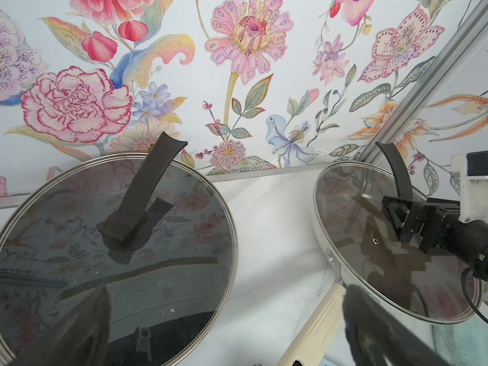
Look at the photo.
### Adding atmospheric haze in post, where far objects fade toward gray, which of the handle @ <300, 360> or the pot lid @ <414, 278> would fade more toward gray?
The pot lid.

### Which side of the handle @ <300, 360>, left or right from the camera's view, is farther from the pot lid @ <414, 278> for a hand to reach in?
Left.

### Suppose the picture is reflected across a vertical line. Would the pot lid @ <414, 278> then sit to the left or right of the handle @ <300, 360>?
Left.

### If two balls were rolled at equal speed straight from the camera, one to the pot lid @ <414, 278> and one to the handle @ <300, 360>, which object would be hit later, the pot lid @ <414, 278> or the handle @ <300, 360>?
The pot lid.

